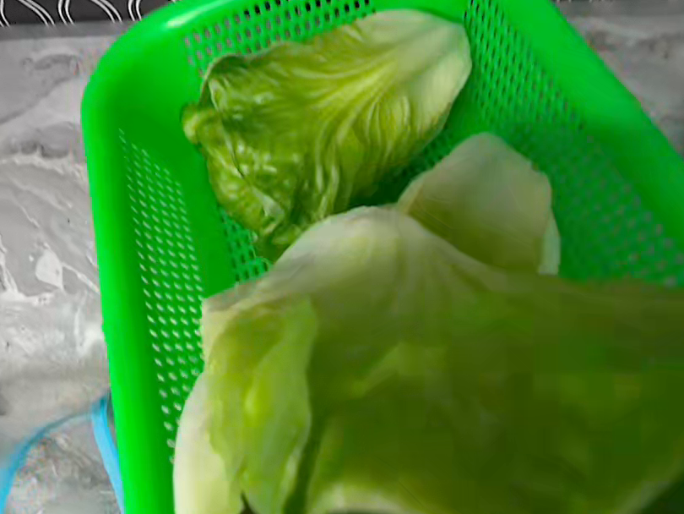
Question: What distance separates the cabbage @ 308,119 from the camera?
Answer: The depth is 11.9 in.

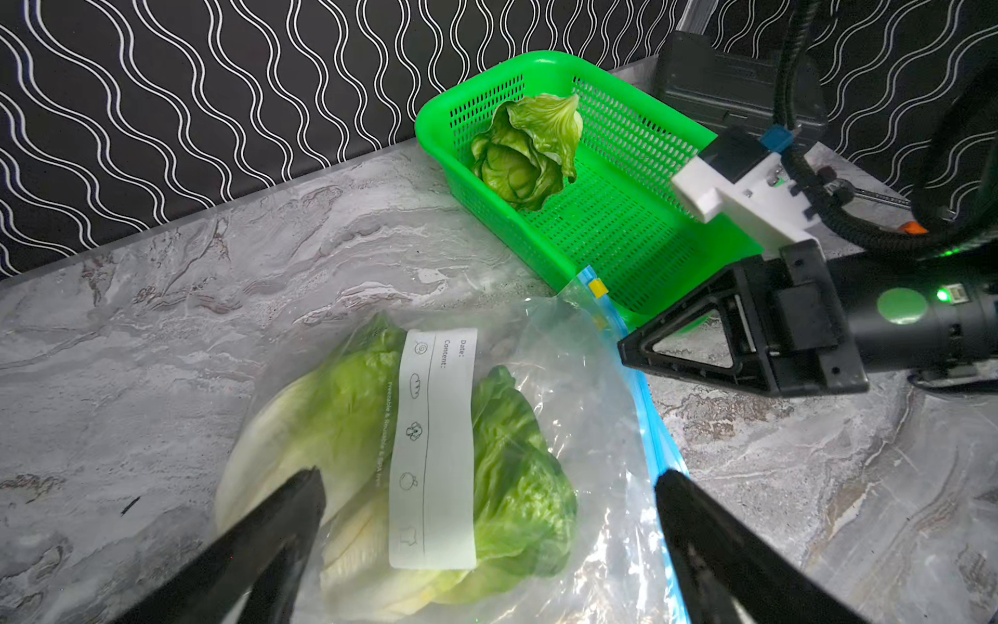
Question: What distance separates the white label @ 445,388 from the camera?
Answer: The depth is 9.2 in.

